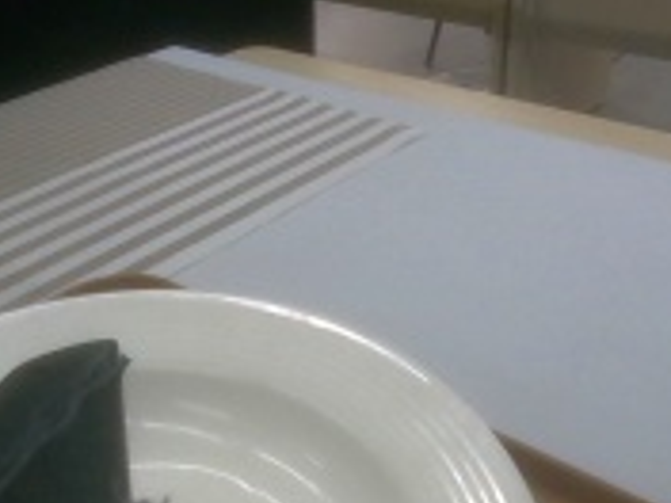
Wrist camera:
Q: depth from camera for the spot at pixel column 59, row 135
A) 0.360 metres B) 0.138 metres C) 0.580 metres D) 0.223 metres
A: C)
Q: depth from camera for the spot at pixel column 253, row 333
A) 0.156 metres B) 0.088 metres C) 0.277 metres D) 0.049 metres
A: C)
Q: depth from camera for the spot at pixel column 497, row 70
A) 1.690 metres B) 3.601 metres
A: A)
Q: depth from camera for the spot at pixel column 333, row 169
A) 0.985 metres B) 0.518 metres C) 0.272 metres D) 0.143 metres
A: B)
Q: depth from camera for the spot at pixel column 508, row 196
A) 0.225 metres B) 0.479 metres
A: B)
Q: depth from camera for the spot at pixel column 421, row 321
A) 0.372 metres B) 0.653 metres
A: A)
